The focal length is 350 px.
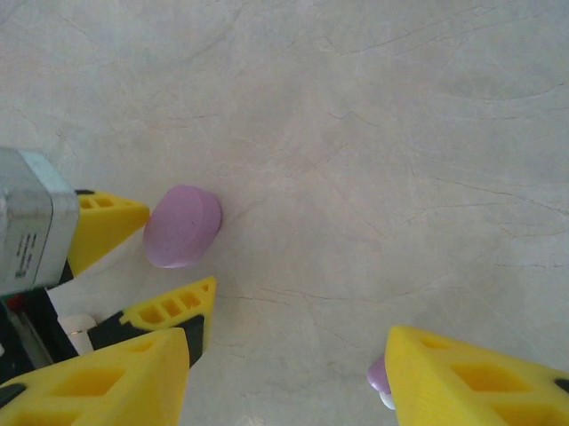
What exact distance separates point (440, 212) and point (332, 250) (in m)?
0.06

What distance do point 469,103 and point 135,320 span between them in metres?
0.19

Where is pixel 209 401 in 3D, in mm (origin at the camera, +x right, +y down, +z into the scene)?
(-47, 124, 229)

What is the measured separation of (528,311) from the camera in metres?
0.15

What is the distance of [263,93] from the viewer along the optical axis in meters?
0.23

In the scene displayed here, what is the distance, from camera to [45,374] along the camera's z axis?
67 mm

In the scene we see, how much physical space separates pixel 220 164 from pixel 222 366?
13.5 centimetres

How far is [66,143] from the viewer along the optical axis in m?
0.34

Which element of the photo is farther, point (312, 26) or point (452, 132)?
point (312, 26)

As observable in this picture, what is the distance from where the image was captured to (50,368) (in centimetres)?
7.0

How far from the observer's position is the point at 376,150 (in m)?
0.19

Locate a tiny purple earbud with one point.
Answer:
(378,374)

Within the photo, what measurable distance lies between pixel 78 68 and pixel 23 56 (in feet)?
0.39

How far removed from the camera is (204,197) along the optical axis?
0.750 feet

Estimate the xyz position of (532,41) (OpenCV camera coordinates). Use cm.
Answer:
(11.9, -8.2, 16.4)

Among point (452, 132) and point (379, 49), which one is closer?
point (452, 132)

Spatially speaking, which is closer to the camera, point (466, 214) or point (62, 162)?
point (466, 214)

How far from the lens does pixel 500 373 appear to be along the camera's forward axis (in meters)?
0.07
